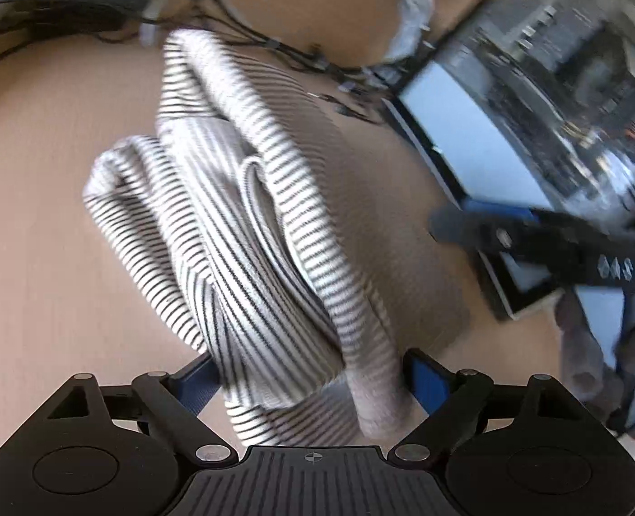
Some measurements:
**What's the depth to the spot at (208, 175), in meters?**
About 0.123 m.

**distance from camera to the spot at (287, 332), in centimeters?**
Somewhere near 11.6 cm.

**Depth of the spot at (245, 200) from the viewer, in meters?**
Estimated at 0.121 m.

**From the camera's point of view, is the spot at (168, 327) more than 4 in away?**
Yes.

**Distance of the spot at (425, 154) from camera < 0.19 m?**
No.

